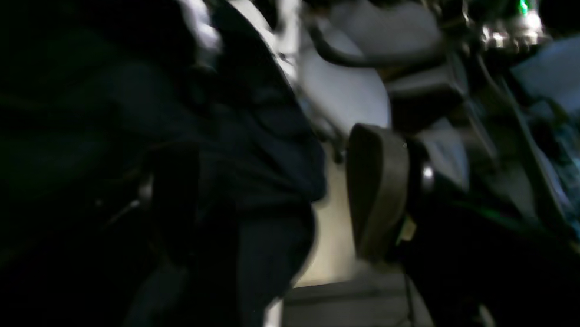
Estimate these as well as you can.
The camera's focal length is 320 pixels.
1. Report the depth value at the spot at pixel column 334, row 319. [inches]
12.1 inches
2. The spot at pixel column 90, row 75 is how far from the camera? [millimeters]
236 millimeters
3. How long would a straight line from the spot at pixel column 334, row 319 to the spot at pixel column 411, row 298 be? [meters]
0.086 meters
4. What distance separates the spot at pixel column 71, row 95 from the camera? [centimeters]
22.3 centimeters
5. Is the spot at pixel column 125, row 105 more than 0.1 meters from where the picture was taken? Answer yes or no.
yes
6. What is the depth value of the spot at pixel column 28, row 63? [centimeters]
21.4 centimeters
